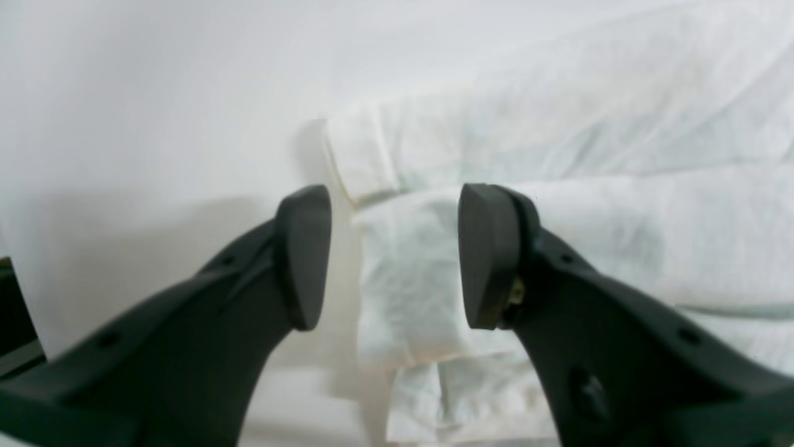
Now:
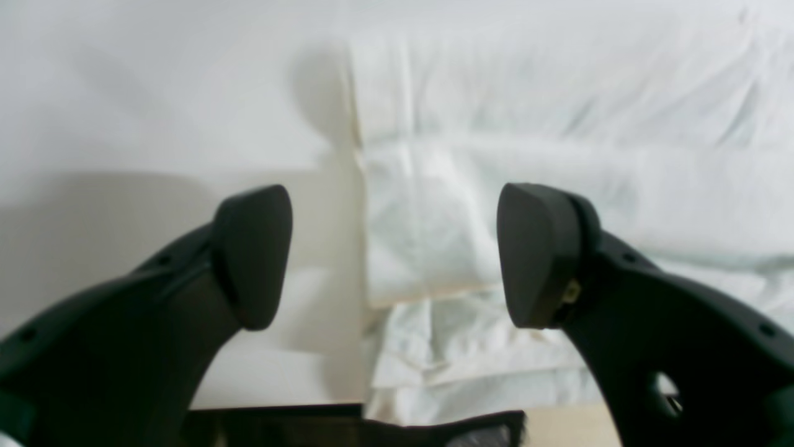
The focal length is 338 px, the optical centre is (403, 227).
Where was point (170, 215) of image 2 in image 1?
hidden
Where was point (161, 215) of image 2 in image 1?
hidden
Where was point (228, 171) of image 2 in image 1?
hidden
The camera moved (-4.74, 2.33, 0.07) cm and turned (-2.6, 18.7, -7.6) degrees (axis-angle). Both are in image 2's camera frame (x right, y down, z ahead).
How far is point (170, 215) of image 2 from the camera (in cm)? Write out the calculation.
Match in image 1: hidden, so can't triangulate
Estimated depth ≈ 15.0 cm
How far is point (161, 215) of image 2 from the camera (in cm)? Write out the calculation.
Match in image 1: hidden, so can't triangulate
Estimated depth ≈ 15.0 cm
